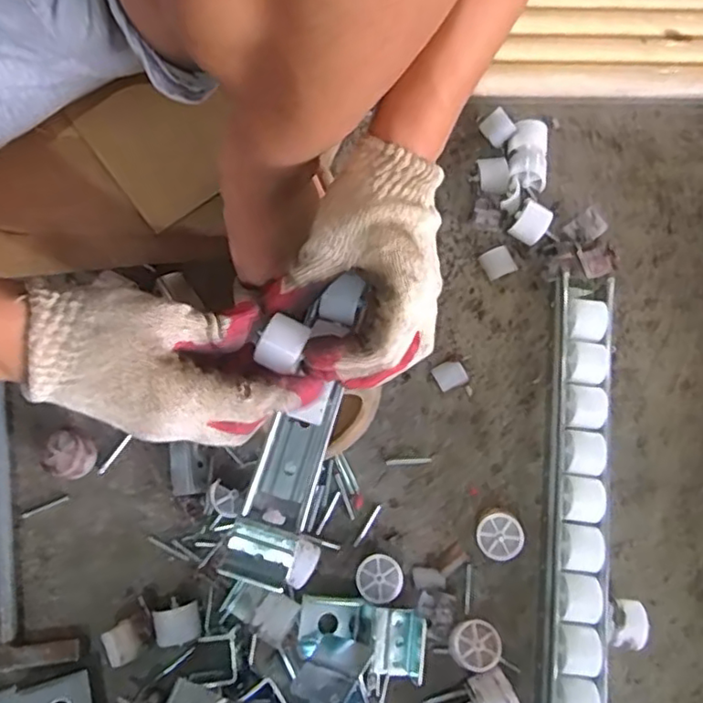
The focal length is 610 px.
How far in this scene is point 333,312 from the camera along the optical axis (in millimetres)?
424

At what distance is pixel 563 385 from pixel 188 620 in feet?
1.126

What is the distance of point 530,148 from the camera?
1.797ft

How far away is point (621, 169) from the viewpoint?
1.881ft

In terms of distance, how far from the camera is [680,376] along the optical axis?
0.529 meters

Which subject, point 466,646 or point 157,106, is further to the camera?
point 157,106

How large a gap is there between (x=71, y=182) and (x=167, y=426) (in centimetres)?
31.4

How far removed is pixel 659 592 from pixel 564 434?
14.7 centimetres

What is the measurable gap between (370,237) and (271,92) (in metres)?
0.101

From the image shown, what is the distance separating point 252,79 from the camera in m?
0.290

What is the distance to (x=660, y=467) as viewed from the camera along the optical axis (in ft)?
1.676

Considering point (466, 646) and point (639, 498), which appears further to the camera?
point (639, 498)

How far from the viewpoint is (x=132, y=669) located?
47.0 centimetres

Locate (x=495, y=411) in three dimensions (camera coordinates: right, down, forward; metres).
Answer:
(0.121, 0.050, 0.515)

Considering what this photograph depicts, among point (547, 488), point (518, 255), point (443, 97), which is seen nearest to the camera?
point (443, 97)

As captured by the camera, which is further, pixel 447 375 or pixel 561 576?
pixel 447 375

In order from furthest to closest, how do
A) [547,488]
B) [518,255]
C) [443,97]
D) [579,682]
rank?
[518,255] > [547,488] > [579,682] > [443,97]

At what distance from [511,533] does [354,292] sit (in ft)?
0.728

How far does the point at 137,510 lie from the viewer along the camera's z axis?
494 millimetres

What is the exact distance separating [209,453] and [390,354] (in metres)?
0.213

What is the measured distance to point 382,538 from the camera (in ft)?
1.613

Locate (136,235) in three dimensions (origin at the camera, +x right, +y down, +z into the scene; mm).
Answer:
(-186, -101, 532)

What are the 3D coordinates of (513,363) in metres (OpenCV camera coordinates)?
(0.139, 0.011, 0.526)
